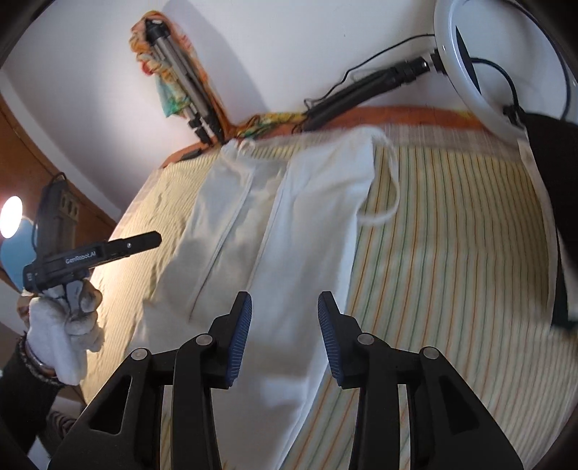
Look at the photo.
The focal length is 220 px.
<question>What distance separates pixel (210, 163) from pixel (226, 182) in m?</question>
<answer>0.129</answer>
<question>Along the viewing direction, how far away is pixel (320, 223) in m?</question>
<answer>0.193</answer>
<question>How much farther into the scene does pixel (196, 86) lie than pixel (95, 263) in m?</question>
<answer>0.166</answer>
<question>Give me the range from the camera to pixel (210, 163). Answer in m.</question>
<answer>0.375</answer>
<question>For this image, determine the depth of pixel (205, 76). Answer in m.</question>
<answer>0.299</answer>
